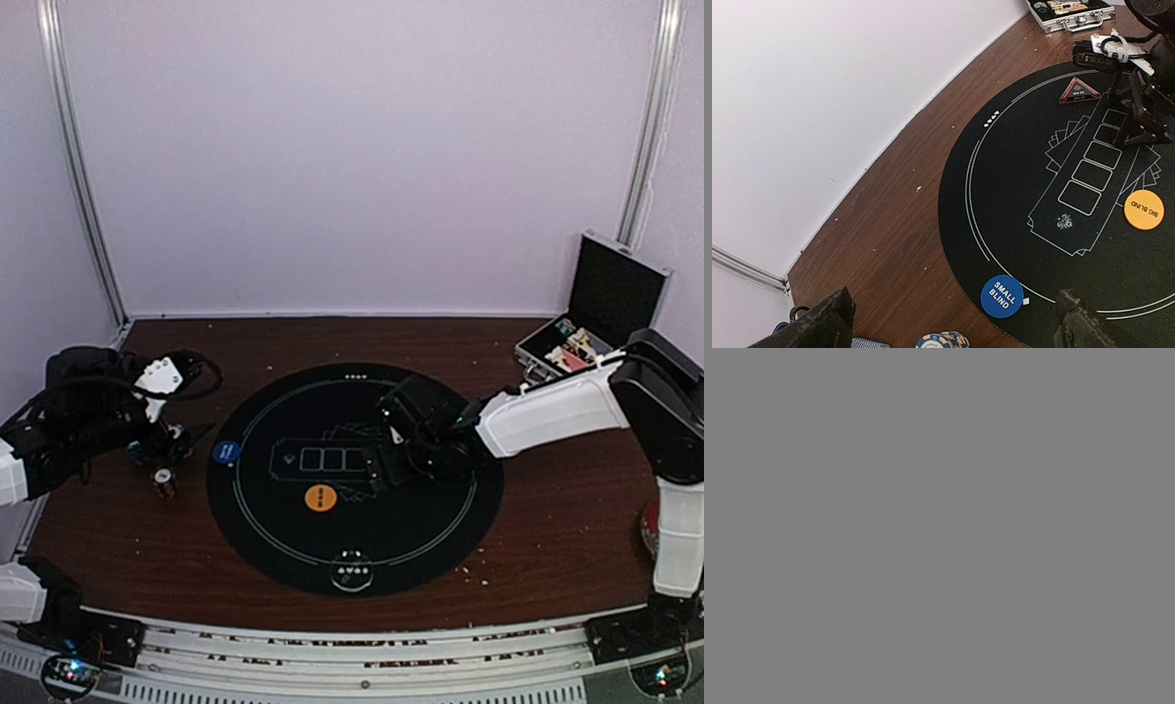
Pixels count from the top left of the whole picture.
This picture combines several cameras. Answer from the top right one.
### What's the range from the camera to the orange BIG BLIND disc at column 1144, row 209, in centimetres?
21.0 centimetres.

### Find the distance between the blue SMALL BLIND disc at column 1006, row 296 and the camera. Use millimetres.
240 millimetres.

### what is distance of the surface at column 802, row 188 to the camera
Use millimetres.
466 millimetres.

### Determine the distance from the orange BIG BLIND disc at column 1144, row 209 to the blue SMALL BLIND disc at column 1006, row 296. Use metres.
0.182 metres.

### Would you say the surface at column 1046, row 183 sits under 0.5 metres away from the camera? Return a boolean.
True

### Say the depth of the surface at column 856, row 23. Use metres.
0.406 metres.

